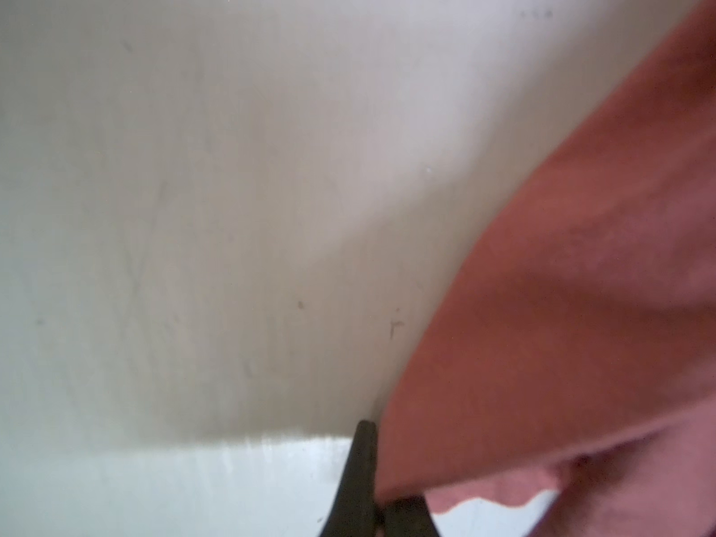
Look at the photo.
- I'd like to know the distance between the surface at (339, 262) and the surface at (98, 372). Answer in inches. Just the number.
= 2.8
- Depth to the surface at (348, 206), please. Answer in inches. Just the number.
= 3.2
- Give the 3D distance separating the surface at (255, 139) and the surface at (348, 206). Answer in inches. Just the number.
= 1.1
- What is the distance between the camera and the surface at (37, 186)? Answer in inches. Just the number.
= 3.0
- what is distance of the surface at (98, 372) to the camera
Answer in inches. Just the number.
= 3.5
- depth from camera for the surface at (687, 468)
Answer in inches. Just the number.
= 3.4
